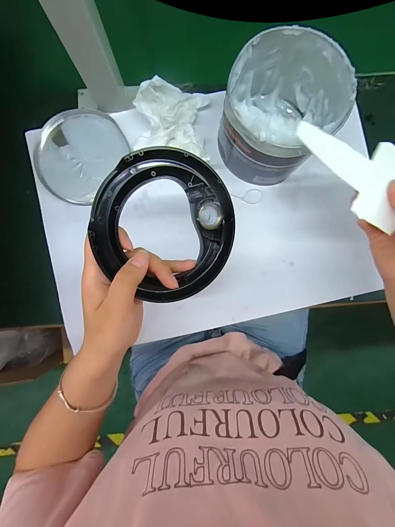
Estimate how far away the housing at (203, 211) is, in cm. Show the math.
Endpoints: (160, 147), (160, 302)
Real span ~ 14.3 cm
Span in pixels = 302 - 147 = 155 px
Focal length ~ 240 px
Distance = focal length * real span / span in pixels = 240 * 14.3 / 155 = 22.1 cm
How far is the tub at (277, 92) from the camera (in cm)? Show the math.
Endpoints: (279, 26), (279, 183)
Real span ~ 19.3 cm
Span in pixels = 183 - 26 = 157 px
Distance = focal length * real span / span in pixels = 240 * 19.3 / 157 = 29.5 cm
